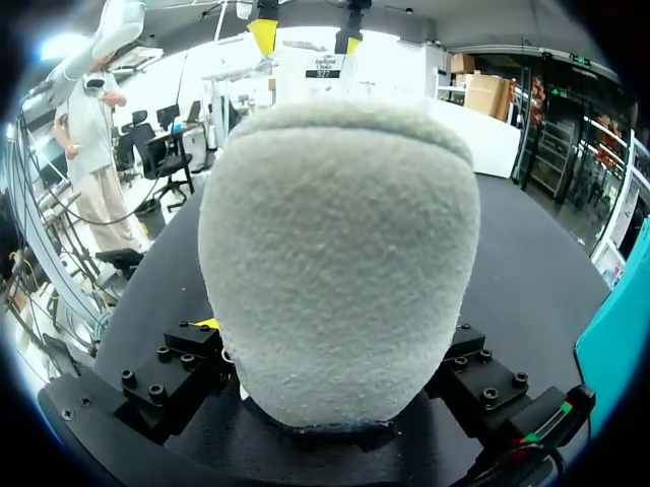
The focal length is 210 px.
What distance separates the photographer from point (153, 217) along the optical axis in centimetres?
129.4

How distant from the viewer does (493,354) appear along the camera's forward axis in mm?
97

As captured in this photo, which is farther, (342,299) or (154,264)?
(154,264)

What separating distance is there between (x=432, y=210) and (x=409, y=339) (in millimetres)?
34

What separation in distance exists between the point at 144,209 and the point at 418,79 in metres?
5.16

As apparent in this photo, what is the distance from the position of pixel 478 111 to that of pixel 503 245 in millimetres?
3524

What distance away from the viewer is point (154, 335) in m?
0.10

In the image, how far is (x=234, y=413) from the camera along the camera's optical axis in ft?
0.25

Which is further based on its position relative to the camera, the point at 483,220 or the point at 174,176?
the point at 174,176

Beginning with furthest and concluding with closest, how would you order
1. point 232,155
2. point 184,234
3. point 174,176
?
point 174,176
point 184,234
point 232,155

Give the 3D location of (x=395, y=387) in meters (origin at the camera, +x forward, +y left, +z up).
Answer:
(0.053, -0.021, -0.046)

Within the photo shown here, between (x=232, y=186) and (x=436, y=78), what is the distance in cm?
545.6

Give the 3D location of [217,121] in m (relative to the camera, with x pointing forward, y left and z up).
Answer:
(1.688, 1.069, 1.164)

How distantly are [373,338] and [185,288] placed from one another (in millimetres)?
156

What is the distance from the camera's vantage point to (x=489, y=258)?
0.17m

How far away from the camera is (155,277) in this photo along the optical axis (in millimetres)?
148

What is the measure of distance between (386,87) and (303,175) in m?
4.80

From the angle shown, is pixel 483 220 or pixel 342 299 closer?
pixel 342 299

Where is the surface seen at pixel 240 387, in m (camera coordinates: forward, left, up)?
(0.089, 0.047, -0.080)

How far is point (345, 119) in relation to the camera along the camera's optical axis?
4.0cm

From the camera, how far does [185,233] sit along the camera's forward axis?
200 millimetres

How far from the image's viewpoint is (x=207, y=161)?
5.446ft

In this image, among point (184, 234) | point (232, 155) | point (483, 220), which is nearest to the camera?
point (232, 155)
